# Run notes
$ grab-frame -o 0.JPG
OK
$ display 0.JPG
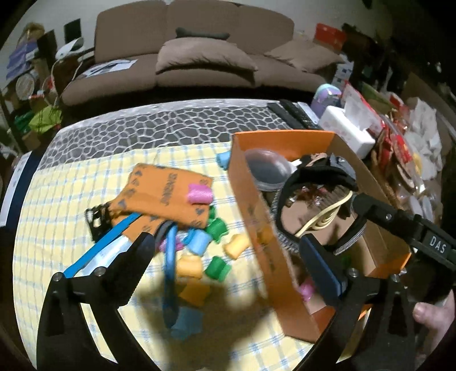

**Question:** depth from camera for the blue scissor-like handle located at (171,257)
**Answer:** 8.1 in

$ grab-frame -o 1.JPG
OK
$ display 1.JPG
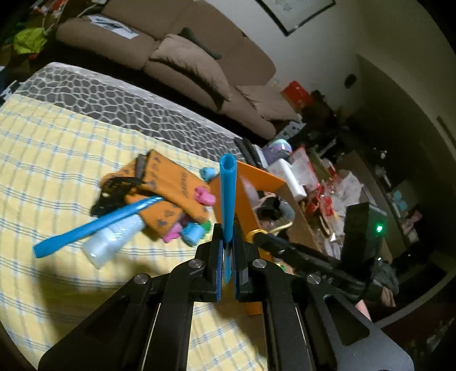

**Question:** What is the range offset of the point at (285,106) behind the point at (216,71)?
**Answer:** 24.3 in

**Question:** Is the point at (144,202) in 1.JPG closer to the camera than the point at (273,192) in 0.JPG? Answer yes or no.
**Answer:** yes

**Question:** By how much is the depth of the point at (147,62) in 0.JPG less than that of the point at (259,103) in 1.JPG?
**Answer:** 25.5 in

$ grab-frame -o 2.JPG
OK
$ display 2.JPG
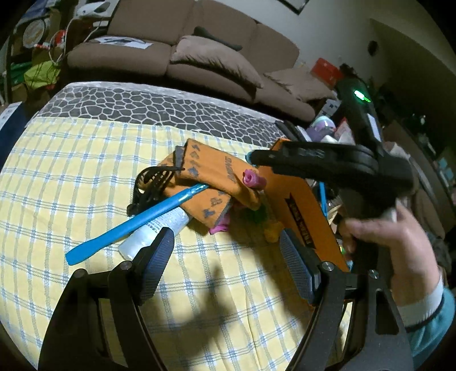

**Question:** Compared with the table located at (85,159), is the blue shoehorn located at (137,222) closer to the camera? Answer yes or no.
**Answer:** yes

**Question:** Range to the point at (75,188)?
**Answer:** 6.7 in

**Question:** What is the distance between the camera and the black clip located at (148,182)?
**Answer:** 7.7 in

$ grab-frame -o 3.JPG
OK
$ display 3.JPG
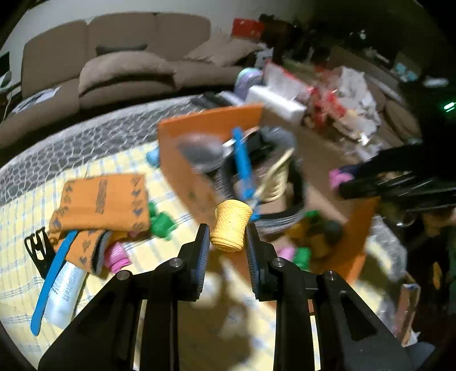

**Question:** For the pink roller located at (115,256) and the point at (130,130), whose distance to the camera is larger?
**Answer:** the point at (130,130)

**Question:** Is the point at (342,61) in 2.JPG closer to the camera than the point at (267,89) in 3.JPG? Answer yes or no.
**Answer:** no

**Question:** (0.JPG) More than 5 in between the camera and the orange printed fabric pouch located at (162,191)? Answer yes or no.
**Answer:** yes

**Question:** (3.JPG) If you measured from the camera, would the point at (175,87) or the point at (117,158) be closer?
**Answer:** the point at (117,158)

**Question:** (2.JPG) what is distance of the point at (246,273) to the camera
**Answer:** 8.4 in

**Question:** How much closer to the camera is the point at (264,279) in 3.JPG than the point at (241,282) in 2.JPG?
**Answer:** 5.0 in

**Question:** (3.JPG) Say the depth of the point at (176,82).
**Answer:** 34.8 in

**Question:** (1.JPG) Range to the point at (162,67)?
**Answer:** 28.3 in

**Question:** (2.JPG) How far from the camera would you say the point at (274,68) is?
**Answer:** 55.5 in

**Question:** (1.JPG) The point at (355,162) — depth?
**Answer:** 66.8 in

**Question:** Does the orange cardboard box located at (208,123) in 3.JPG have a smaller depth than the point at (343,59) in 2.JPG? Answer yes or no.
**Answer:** yes

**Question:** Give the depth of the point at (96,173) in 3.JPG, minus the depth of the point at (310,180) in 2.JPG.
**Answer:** -2.5 in

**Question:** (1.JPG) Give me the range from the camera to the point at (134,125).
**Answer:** 13.0 in

